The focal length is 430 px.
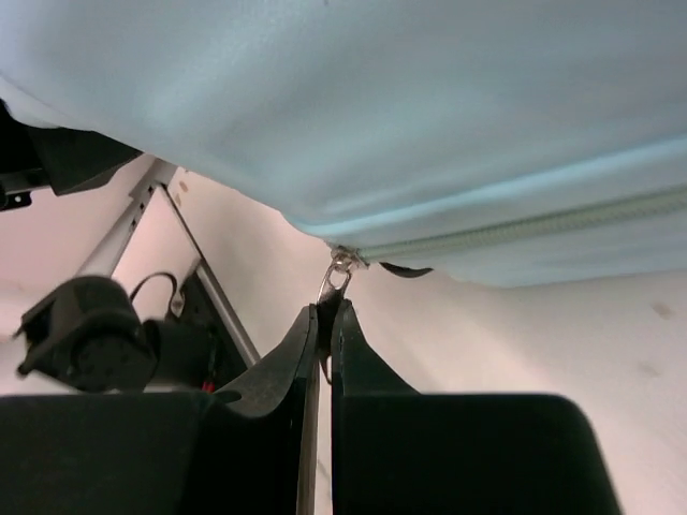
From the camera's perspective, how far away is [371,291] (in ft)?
0.956

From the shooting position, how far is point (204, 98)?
80mm

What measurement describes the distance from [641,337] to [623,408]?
3.2 centimetres

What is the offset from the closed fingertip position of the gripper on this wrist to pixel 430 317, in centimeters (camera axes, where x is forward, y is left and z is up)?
(10.7, -5.7, -1.5)

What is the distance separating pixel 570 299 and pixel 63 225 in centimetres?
66.1

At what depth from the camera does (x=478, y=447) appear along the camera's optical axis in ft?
0.100

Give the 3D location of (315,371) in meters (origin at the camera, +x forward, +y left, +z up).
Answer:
(0.087, 0.006, -0.023)

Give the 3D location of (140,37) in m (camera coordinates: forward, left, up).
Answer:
(0.068, 0.033, 0.036)

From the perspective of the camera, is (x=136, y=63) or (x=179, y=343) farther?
(x=179, y=343)

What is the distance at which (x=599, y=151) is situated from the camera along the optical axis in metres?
0.086

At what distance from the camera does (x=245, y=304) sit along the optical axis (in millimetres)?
389

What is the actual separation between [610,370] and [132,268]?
1.878 ft

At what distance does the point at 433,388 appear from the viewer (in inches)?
9.67

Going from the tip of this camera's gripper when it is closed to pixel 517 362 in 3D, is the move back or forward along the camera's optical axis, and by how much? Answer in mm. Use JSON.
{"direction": "forward", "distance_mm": 68}

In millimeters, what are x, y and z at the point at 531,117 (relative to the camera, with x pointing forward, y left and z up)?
(80, -35, 27)

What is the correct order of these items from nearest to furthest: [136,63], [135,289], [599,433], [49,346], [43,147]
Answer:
[136,63], [43,147], [599,433], [49,346], [135,289]

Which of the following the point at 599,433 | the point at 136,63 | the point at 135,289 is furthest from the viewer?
the point at 135,289

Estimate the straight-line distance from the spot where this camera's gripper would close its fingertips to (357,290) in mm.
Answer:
152

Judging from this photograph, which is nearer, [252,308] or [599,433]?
[599,433]

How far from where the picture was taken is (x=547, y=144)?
85 mm

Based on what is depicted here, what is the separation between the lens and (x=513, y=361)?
0.218 metres

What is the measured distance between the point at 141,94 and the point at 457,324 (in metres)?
0.206

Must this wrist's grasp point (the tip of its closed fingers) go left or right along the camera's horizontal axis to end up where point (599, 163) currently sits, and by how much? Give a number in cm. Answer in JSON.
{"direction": "right", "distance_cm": 5.9}

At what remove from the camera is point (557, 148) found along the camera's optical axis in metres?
0.086

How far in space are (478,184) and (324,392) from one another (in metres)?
0.060

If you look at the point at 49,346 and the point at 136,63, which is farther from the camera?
the point at 49,346
